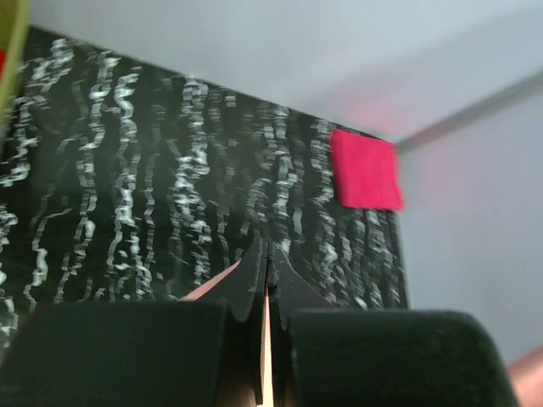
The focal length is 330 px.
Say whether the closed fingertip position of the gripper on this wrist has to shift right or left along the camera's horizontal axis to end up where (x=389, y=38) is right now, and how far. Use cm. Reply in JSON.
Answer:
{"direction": "right", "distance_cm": 21.7}

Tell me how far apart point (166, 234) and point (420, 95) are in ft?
2.15

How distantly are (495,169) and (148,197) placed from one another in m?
0.79

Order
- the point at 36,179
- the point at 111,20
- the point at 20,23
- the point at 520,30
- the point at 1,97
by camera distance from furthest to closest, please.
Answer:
the point at 520,30
the point at 111,20
the point at 36,179
the point at 20,23
the point at 1,97

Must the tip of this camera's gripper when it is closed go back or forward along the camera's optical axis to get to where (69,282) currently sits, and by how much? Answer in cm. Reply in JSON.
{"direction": "forward", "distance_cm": 33.2}

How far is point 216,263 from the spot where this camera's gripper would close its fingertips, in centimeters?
48.2

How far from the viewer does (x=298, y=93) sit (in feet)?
2.49

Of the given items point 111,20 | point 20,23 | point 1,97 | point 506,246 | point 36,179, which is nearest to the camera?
point 1,97

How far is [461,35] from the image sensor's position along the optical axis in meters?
0.60

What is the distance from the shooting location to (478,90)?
771mm

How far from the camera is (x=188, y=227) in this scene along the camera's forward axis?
1.971 ft

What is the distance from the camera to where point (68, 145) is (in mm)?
528

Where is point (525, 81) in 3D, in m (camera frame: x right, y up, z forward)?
(0.570, 0.282, 0.737)

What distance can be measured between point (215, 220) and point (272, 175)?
0.589ft

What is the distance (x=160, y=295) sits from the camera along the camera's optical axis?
1.786ft

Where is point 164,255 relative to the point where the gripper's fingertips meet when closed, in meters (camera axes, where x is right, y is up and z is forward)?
(-0.184, -0.065, 0.415)

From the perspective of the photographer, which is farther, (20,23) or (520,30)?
(520,30)

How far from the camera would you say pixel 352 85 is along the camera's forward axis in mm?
739

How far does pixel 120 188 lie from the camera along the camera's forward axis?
0.56 m

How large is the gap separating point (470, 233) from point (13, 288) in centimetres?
92.9

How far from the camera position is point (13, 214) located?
1.530 feet

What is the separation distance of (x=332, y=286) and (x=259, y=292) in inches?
27.13

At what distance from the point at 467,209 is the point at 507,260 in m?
0.15

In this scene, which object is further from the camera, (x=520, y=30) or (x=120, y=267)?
(x=520, y=30)

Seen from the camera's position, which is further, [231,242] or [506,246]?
[506,246]

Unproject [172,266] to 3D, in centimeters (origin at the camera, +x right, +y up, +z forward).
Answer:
(-17.2, -10.3, 56.7)

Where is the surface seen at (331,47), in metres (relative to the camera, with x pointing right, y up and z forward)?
(0.111, 0.301, 0.624)
